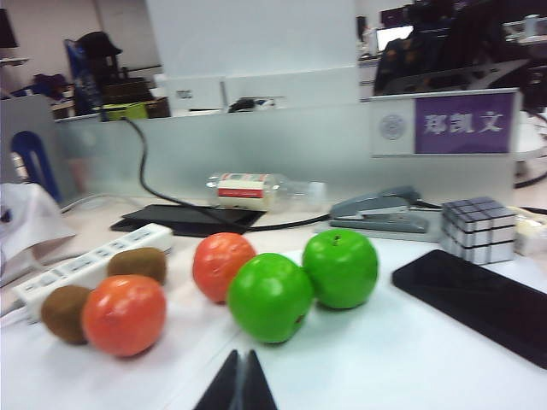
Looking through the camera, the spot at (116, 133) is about 79.2 centimetres away.
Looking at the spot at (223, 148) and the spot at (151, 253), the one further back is the spot at (223, 148).
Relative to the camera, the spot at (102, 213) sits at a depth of 77.9 centimetres.
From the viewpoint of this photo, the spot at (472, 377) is 30.4 centimetres away.
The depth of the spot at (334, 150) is 62.0 centimetres.
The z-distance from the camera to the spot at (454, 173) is 55.7 centimetres.
